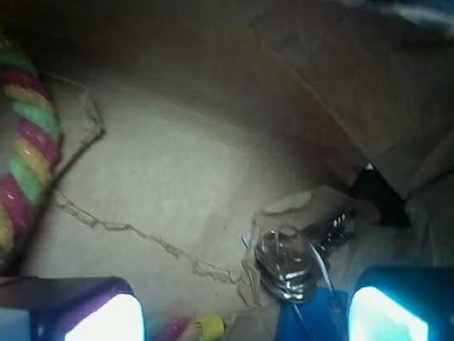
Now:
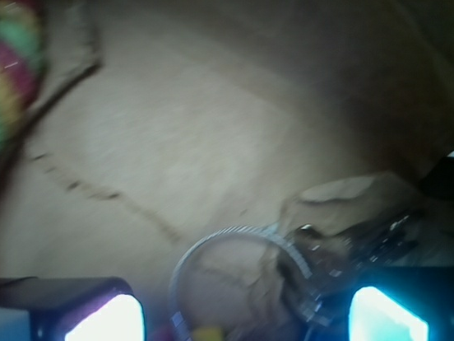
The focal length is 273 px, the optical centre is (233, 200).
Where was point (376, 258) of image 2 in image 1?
[324, 247]
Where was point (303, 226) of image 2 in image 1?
[269, 232]
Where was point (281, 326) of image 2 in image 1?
[264, 309]
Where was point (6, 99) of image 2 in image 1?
[40, 163]
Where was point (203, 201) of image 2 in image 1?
[194, 223]
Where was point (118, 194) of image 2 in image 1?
[129, 226]
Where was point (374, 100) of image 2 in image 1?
[307, 136]
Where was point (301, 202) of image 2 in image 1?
[265, 214]
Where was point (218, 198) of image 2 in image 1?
[204, 220]
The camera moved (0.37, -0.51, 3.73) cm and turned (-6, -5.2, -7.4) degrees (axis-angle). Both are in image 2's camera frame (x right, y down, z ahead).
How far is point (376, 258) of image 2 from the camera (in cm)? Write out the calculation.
Same point in image 1: (324, 247)
Lens distortion: small
With the camera's turn undone = (324, 247) rotated by (6, 5.2, 7.4) degrees = (346, 232)
Parallax in x = 346 − 376 = -30 px
Pixels from centre = 346 − 233 = 113 px
Depth = (focal length × move right − pixels from centre × move ahead) / parallax = (273 × 0.37 − 113 × 3.73) / (-30) = (101.01 − 421.49) / (-30) = -320.48 / (-30) = 10.7 cm
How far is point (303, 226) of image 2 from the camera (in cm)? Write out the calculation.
Same point in image 1: (269, 232)
Lens distortion: small
With the camera's turn undone = (269, 232) rotated by (6, 5.2, 7.4) degrees = (292, 210)
Parallax in y = 210 − 226 = -16 px
Pixels from centre = 210 − 200 = 10 px
Depth = (focal length × move down − pixels from centre × move ahead) / parallax = (273 × (-0.51) − 10 × 3.73) / (-16) = (-139.23 − 37.3) / (-16) = -176.53 / (-16) = 11.0 cm
